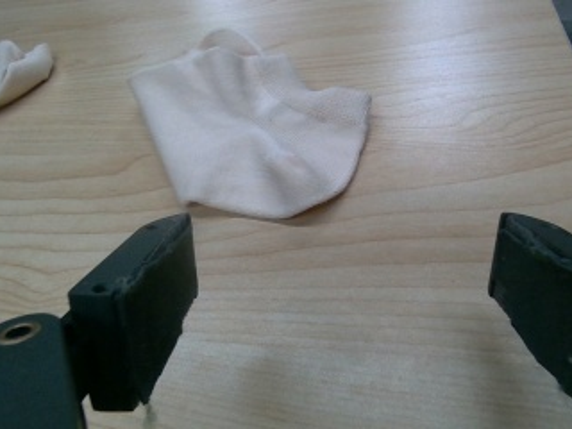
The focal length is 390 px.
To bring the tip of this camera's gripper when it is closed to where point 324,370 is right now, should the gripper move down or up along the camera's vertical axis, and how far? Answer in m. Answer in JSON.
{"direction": "down", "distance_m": 0.038}

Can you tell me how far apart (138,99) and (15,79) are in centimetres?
9.6

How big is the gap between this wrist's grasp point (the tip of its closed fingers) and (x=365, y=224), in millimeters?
30

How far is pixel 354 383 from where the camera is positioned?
0.350 ft

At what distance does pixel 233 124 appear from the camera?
0.630ft

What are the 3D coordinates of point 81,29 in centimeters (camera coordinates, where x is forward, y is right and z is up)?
(31.8, -16.2, 14.7)

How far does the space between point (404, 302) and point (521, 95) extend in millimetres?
112

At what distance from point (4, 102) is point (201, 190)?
0.174m

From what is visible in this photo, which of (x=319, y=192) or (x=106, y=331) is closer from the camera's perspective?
(x=106, y=331)

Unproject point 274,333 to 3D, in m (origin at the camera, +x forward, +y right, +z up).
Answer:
(0.121, -0.003, -0.037)

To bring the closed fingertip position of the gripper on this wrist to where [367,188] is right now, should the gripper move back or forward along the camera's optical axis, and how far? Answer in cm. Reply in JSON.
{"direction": "forward", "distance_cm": 3.7}

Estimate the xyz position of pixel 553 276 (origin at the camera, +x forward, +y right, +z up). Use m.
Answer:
(0.068, 0.049, -0.011)

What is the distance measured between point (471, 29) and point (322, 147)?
11.4 cm

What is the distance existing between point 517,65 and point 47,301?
0.225 m

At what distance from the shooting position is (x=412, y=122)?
0.546 ft

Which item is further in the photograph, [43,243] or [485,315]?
[43,243]

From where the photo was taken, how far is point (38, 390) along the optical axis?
5.3 centimetres

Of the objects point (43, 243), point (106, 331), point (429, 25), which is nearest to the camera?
point (106, 331)

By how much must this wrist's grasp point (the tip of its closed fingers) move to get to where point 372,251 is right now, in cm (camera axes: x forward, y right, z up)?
(2.0, 1.3, -0.6)

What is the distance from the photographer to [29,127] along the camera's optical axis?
0.235m

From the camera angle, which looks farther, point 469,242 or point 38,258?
point 38,258

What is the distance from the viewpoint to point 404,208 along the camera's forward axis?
13.9 cm

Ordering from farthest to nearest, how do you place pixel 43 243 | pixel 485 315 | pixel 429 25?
1. pixel 429 25
2. pixel 43 243
3. pixel 485 315

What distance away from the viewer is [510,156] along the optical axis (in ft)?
0.468

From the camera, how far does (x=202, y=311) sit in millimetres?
132

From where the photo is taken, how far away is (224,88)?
21.3 cm
